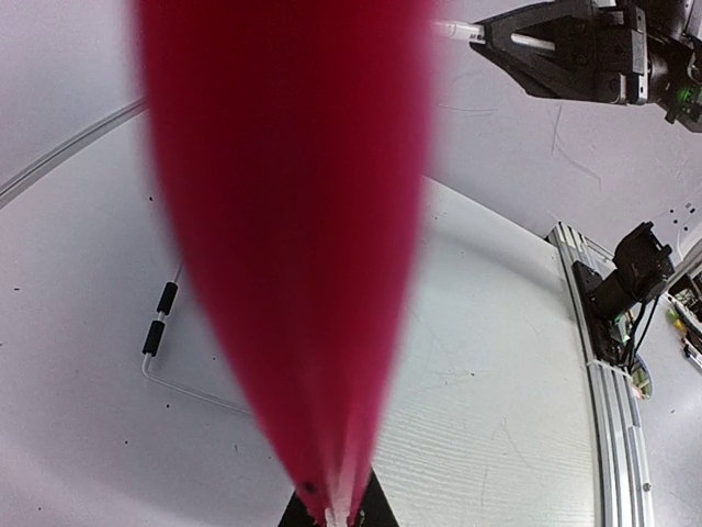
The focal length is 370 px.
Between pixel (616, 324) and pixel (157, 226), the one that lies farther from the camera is pixel (616, 324).
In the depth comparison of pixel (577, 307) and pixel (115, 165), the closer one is pixel (115, 165).
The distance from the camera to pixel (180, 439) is 212mm.
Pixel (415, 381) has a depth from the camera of 301mm.
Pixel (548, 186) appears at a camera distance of 541mm.
